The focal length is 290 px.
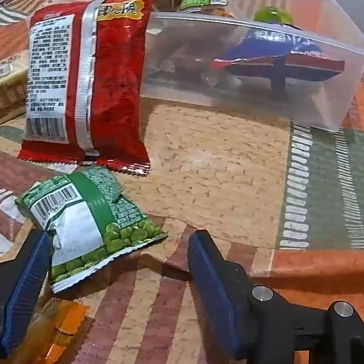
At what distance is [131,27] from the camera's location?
150 mm

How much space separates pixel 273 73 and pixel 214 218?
0.104 meters

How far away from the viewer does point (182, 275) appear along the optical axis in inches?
4.98

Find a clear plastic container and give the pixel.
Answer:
(338, 73)

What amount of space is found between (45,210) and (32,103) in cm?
8.0

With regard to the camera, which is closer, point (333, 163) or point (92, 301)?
point (92, 301)

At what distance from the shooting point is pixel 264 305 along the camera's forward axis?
7.6 cm

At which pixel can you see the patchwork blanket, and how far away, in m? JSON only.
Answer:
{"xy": [220, 155], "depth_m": 0.178}

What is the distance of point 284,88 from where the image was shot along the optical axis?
18.4cm

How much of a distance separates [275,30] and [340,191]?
0.102m

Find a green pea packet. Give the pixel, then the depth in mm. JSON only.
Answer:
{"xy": [88, 225], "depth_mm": 116}

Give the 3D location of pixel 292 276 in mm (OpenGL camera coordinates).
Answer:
(50, -41, -119)

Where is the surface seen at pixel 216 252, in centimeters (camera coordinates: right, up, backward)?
(1.3, -2.5, -10.4)

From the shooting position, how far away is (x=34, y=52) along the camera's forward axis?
0.506ft

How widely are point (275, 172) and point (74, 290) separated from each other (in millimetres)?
128

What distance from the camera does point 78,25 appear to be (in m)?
0.151

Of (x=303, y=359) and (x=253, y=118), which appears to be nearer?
(x=303, y=359)

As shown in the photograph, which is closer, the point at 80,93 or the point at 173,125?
the point at 80,93

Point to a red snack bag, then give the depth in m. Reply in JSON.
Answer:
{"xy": [90, 78], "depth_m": 0.156}

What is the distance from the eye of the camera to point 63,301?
103mm

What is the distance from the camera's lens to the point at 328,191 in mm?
161
